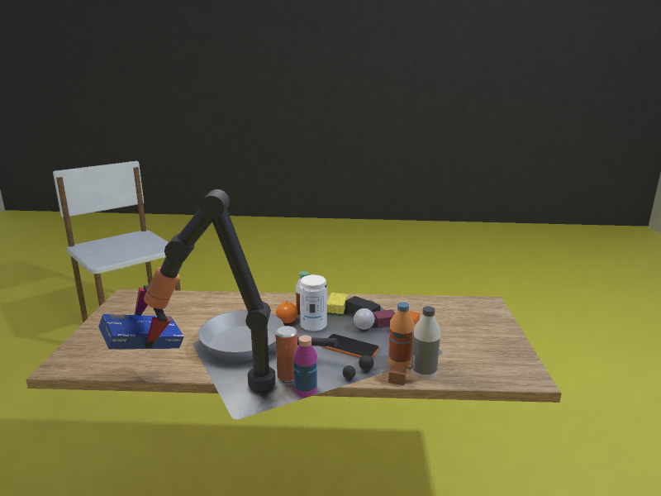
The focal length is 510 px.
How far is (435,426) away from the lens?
2.049 metres

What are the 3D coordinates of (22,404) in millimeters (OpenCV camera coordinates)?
(-1298, 660, 2167)

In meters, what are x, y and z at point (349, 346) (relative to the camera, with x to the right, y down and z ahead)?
(0.054, 0.276, 1.437)

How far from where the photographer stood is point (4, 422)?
81.07 inches

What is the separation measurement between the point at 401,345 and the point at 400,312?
0.288ft

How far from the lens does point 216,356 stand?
4.574 feet

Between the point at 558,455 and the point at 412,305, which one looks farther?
the point at 558,455

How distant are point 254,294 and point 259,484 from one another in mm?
918

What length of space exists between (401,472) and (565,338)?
1.350m

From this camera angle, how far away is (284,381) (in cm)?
129.3

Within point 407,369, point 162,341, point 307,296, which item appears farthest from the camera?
point 307,296

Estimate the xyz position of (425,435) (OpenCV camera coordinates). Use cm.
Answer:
(36.8, 72.8, 200.0)

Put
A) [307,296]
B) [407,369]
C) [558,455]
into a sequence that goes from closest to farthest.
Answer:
1. [407,369]
2. [307,296]
3. [558,455]

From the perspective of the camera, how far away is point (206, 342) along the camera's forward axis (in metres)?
1.444

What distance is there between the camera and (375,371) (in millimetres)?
1338

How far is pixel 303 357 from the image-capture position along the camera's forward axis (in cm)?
120.5

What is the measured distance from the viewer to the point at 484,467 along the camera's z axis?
184.3 centimetres

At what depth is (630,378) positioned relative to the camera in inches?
92.95

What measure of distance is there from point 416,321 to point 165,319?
28.09 inches

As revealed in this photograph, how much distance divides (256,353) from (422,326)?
41.1 cm

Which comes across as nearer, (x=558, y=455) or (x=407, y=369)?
(x=407, y=369)

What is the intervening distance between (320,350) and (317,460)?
0.657 meters

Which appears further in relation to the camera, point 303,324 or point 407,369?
point 303,324
